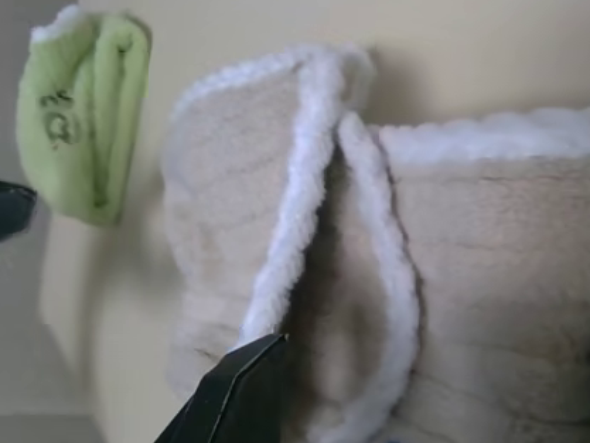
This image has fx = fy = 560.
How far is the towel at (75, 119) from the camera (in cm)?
37.1
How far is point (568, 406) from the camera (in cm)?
11.1
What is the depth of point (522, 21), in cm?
14.0
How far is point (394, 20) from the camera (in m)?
0.178
